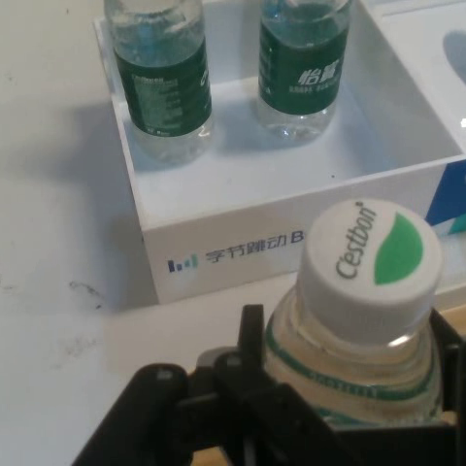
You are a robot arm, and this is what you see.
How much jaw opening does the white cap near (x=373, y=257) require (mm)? Roughly 32 mm
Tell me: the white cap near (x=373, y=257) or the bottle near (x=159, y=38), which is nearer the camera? The white cap
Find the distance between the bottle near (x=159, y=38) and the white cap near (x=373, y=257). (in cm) Roughly 24.9 cm
